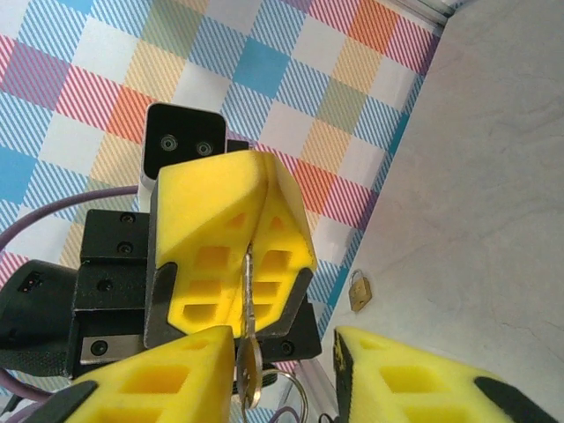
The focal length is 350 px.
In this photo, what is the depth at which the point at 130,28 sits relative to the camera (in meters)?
0.604

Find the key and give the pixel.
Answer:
(248, 352)

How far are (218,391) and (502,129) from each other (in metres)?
0.485

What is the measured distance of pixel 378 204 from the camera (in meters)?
0.660

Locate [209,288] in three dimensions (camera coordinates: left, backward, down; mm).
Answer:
(21, -105, 23)

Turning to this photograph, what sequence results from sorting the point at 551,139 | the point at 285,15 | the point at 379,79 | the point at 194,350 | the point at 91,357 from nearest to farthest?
the point at 194,350 → the point at 91,357 → the point at 551,139 → the point at 285,15 → the point at 379,79

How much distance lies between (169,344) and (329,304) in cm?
69.8

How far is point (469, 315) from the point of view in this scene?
0.382 meters

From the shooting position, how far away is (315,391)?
0.631m

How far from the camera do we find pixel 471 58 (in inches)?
21.39

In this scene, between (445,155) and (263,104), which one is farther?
(263,104)

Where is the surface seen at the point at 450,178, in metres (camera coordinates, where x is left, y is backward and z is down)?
(-0.247, -0.492, -0.049)

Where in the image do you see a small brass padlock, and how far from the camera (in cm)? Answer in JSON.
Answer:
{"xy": [358, 291], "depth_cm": 60.1}

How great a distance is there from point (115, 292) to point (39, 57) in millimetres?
630

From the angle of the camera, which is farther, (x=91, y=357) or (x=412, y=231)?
(x=412, y=231)

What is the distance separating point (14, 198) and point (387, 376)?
716 millimetres

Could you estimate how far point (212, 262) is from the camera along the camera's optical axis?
0.326ft

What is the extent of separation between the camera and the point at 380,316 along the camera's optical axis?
0.532m

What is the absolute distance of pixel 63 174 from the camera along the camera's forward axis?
0.608m
